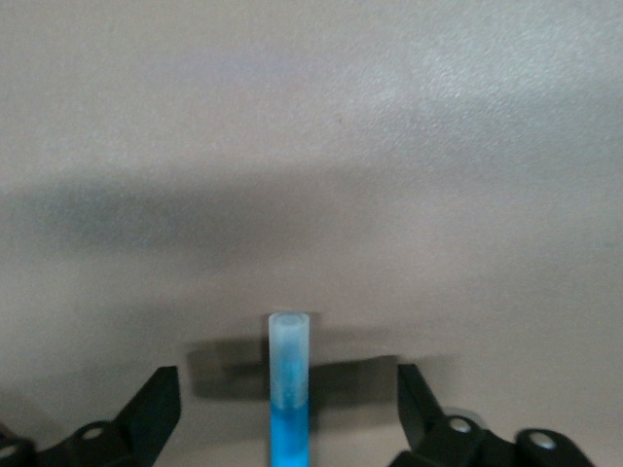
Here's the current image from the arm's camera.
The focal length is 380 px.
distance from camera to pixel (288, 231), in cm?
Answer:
Maybe 14.1 centimeters.
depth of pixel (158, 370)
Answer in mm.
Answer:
143 millimeters from the camera.
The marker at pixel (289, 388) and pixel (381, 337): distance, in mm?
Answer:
About 41 millimeters, straight-line.
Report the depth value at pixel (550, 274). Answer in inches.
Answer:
5.6 inches from the camera.
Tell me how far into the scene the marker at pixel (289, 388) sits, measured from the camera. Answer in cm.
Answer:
14.5 centimeters from the camera.
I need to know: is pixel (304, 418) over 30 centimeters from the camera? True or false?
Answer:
false
